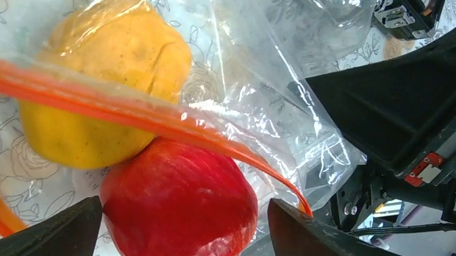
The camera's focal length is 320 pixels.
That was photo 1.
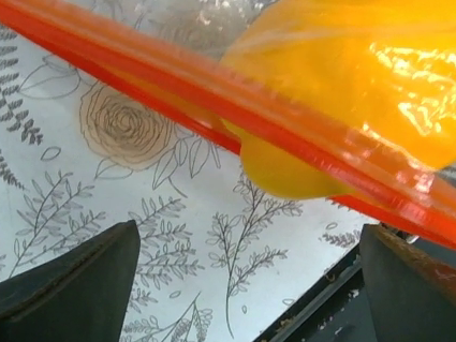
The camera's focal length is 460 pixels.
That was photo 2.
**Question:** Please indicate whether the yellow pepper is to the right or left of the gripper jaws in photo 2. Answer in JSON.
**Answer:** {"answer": "right"}

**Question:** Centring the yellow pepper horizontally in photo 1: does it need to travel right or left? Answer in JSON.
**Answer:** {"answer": "right"}

